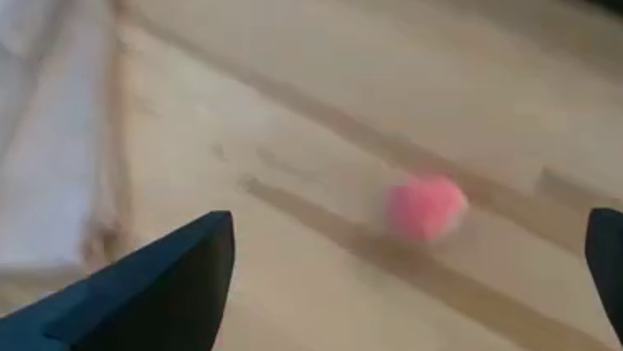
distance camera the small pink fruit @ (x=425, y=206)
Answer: From where the picture was taken, the small pink fruit @ (x=425, y=206) is about 22.5 centimetres away.
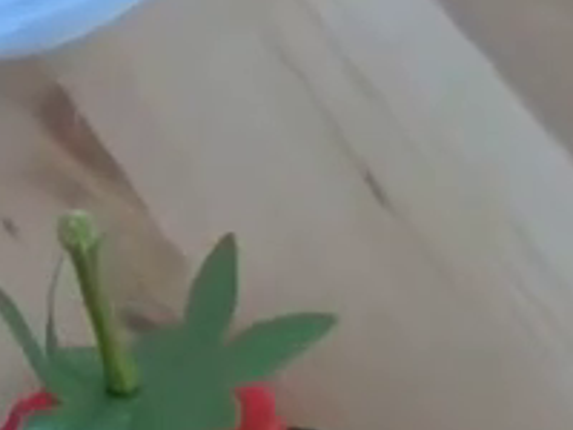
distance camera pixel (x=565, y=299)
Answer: From where the picture was taken, pixel (x=565, y=299) is about 11.8 centimetres away.
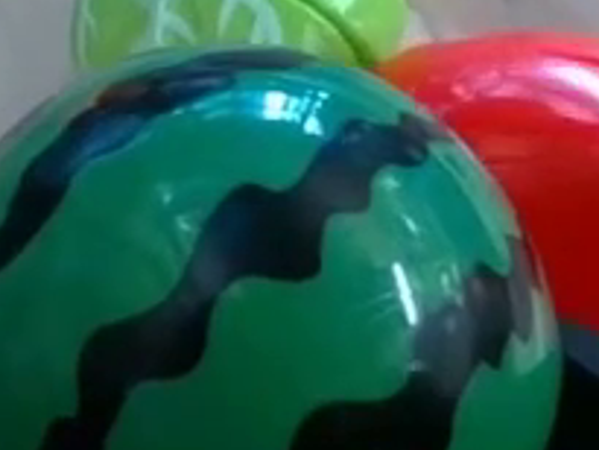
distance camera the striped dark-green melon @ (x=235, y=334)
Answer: From where the picture was taken, the striped dark-green melon @ (x=235, y=334) is about 6.7 centimetres away.
